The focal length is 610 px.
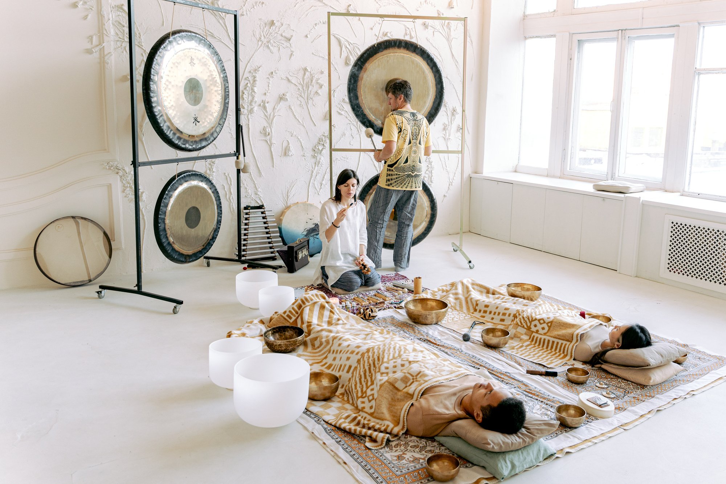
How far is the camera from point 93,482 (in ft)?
6.50

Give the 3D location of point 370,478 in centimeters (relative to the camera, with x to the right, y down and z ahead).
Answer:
(3, 79, 202)

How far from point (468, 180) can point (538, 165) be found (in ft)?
2.23

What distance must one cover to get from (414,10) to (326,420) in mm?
4065

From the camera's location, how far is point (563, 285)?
4.23 meters

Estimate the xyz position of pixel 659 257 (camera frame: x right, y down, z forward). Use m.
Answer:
(2.12, 0.11, 4.34)

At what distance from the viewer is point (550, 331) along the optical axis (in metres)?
3.06

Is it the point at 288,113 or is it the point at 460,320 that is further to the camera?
the point at 288,113

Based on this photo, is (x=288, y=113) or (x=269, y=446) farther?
(x=288, y=113)

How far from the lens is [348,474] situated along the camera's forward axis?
6.74 ft

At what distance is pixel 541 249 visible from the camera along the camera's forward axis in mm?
5254

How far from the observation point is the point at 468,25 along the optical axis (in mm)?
5617

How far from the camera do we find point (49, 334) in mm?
3270

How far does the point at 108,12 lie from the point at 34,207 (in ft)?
4.58

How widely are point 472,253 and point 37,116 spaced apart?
11.2 feet

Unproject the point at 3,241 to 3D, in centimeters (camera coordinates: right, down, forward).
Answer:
(-236, 0, 398)

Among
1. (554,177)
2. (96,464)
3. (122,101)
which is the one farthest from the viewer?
(554,177)

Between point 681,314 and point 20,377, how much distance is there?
142 inches

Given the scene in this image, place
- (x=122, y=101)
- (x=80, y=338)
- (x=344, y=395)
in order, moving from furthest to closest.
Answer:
(x=122, y=101)
(x=80, y=338)
(x=344, y=395)

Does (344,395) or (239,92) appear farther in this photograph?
(239,92)

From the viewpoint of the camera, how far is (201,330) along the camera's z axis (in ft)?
11.0

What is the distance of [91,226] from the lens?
4.18 metres

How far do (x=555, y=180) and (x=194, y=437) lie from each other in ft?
13.8
